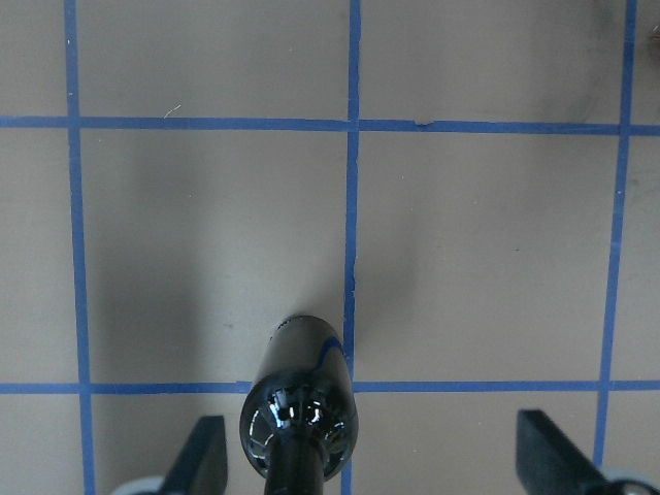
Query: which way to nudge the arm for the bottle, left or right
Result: Going by the photo, left.
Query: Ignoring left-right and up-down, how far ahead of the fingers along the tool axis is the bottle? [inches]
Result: 4.2 inches.
